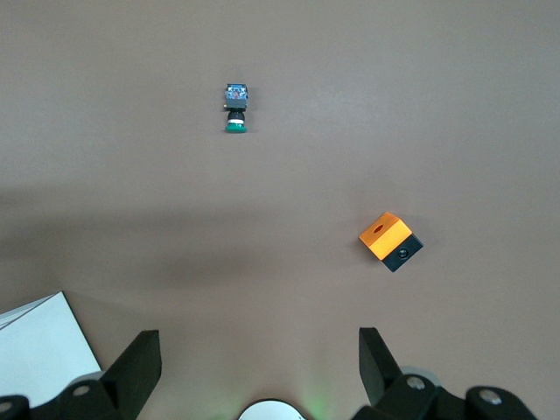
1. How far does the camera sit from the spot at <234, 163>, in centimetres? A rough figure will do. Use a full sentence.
In this image, the depth of the spot at <234, 163> is roughly 62 centimetres.
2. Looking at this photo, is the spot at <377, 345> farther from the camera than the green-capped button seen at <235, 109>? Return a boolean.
False
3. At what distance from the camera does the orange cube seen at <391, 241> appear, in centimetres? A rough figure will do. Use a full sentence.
The orange cube seen at <391, 241> is at a depth of 57 centimetres.
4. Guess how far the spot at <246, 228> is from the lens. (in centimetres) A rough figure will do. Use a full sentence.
In camera coordinates, the spot at <246, 228> has a depth of 64 centimetres.
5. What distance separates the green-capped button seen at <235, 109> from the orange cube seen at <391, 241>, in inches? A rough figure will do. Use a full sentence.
distance from the green-capped button seen at <235, 109> to the orange cube seen at <391, 241> is roughly 14 inches
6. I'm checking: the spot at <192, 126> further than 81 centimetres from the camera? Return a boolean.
False
